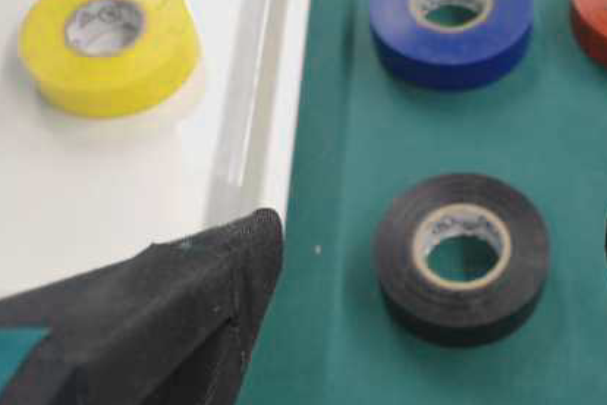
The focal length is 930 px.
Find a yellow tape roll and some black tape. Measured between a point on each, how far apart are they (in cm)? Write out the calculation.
Yellow tape roll: pixel (109, 43), depth ≈ 42.5 cm
Black tape: pixel (477, 314), depth ≈ 33.6 cm
Gap in the image plane ≈ 19.7 cm
Depth gap = 42.5 − 33.6 = 8.9 cm
Straight-line distance = √(gap in the image plane² + depth gap²) = √(19.7² + 8.9²) = 21.6 cm
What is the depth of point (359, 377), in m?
0.343
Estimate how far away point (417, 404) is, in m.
0.337
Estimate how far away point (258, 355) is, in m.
0.348
